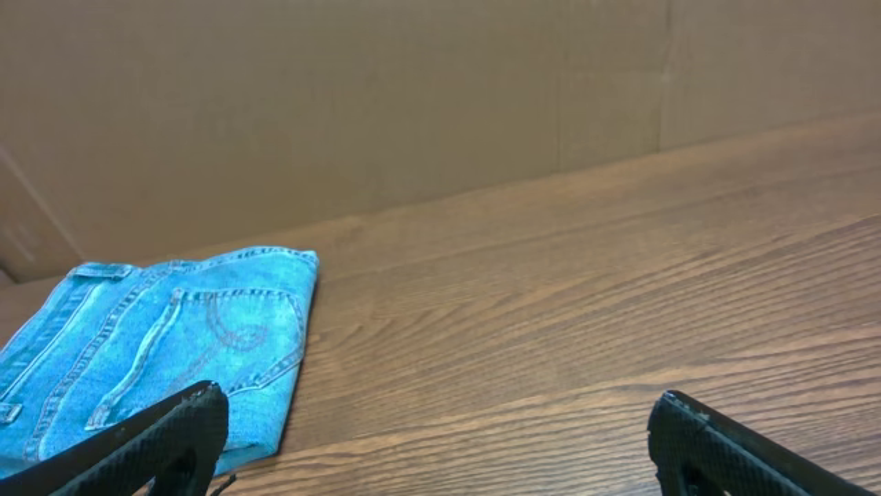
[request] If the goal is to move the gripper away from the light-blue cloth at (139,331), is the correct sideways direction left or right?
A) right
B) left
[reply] A
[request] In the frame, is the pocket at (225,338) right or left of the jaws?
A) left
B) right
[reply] A
